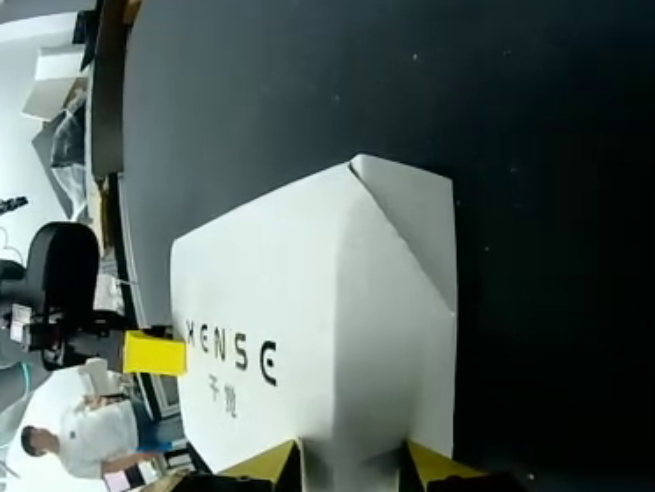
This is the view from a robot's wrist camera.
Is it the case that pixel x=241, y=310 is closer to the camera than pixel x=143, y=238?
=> yes
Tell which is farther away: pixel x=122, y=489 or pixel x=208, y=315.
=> Pixel x=122, y=489, it's more distant.
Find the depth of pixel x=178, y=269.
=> It's 22.7 cm away.
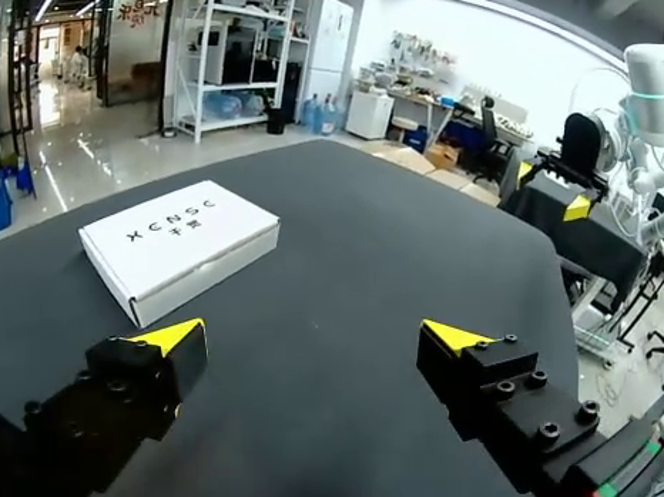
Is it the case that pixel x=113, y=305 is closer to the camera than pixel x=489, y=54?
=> yes
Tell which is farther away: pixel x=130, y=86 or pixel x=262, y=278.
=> Pixel x=130, y=86, it's more distant.
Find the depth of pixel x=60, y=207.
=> It's 148.5 cm away.
